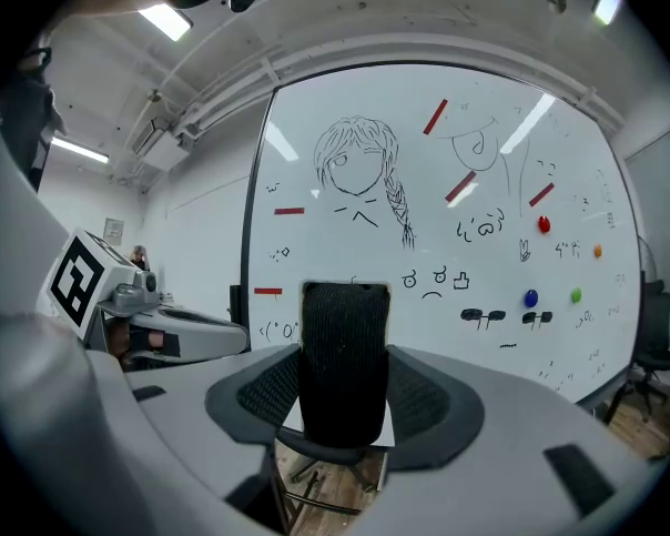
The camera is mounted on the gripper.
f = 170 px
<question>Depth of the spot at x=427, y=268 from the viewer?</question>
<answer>226 millimetres.</answer>
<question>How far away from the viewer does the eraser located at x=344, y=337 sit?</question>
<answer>96 millimetres.</answer>
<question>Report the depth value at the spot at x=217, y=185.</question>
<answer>1689 millimetres.</answer>
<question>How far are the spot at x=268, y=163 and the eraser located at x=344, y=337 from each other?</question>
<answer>378 millimetres.</answer>
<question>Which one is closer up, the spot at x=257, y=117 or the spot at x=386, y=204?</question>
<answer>The spot at x=386, y=204.</answer>
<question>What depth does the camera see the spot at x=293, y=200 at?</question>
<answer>293 millimetres.</answer>
